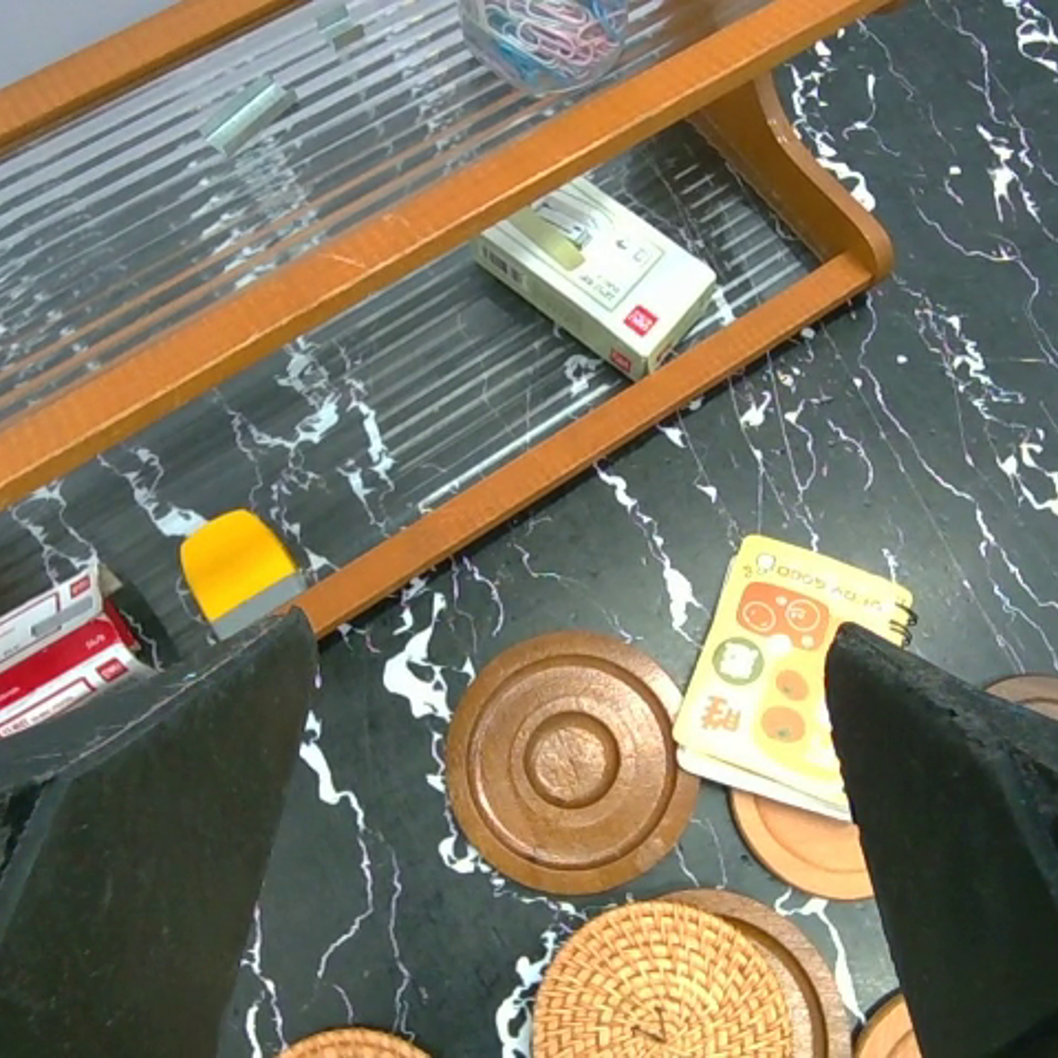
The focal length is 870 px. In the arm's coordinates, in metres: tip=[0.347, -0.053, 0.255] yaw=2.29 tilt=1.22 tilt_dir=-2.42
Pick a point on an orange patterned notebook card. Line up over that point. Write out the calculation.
Orange patterned notebook card: pixel (754, 721)
Where the gripper would land: (571, 769)
Error right in the image ≈ 0.075 m
Error up in the image ≈ 0.018 m
Image right, in the arm's axes = (cos(yaw), sin(yaw)) = (cos(2.29), sin(2.29)) = (-0.659, 0.752)
Image up, in the arm's axes = (-sin(yaw), cos(yaw)) = (-0.752, -0.659)
Move = error right × image right + error up × image up = 0.075 × (-0.659, 0.752) + 0.018 × (-0.752, -0.659) = (-0.063, 0.045) m
New position = tip + move = (0.347, -0.053) + (-0.063, 0.045) = (0.284, -0.008) m
Distance to move = √((-0.063)² + 0.045²) = 0.077 m
Lined up before moving (within 0.02 m)? 0.077 ≥ 0.02, so no
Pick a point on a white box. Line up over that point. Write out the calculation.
White box: pixel (613, 281)
Where the gripper would land: (571, 769)
Error right in the image ≈ 0.018 m
Error up in the image ≈ 0.217 m
Image right, in the arm's axes = (cos(yaw), sin(yaw)) = (cos(2.29), sin(2.29)) = (-0.659, 0.752)
Image up, in the arm's axes = (-sin(yaw), cos(yaw)) = (-0.752, -0.659)
Move = error right × image right + error up × image up = 0.018 × (-0.659, 0.752) + 0.217 × (-0.752, -0.659) = (-0.175, -0.129) m
New position = tip + move = (0.347, -0.053) + (-0.175, -0.129) = (0.172, -0.182) m
Distance to move = √((-0.175)² + (-0.129)²) = 0.217 m
Lined up before moving (within 0.02 m)? 0.217 ≥ 0.02, so no
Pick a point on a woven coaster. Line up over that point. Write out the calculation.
Woven coaster: pixel (657, 979)
Where the gripper would land: (571, 769)
Error right in the image ≈ 0.034 m
Error up in the image ≈ -0.080 m
Image right, in the arm's axes = (cos(yaw), sin(yaw)) = (cos(2.29), sin(2.29)) = (-0.659, 0.752)
Image up, in the arm's axes = (-sin(yaw), cos(yaw)) = (-0.752, -0.659)
Move = error right × image right + error up × image up = 0.034 × (-0.659, 0.752) + (-0.080) × (-0.752, -0.659) = (0.038, 0.078) m
New position = tip + move = (0.347, -0.053) + (0.038, 0.078) = (0.385, 0.025) m
Distance to move = √(0.038² + 0.078²) = 0.087 m
Lined up before moving (within 0.02 m)? 0.087 ≥ 0.02, so no
